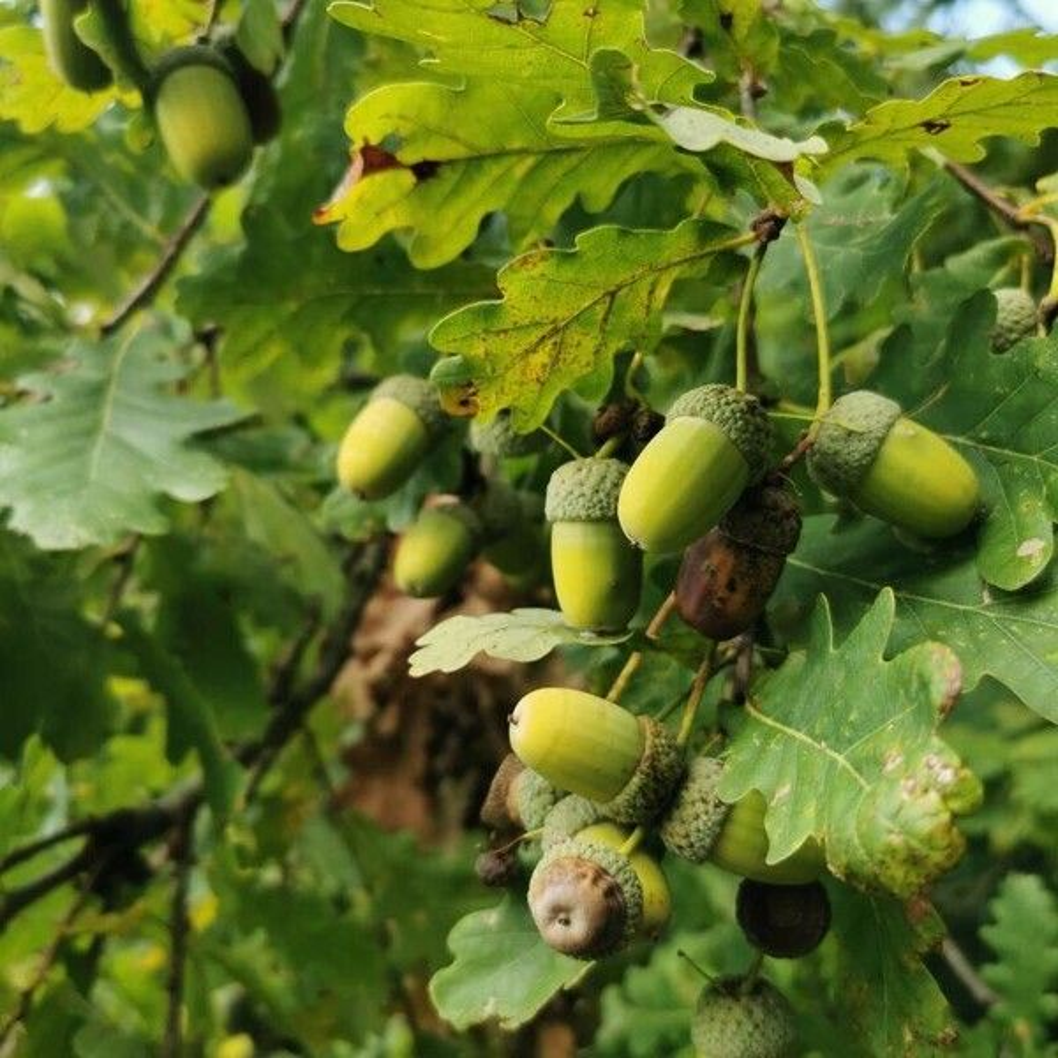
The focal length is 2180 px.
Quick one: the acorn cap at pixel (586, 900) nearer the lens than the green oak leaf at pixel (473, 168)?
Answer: yes
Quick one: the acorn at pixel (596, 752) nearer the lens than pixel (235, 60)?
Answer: yes
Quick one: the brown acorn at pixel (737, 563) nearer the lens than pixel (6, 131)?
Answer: yes
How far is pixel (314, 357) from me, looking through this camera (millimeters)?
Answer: 476 mm
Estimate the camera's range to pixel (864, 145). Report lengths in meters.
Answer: 0.359 m
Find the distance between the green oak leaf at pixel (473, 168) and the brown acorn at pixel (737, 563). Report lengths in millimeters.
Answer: 92 mm
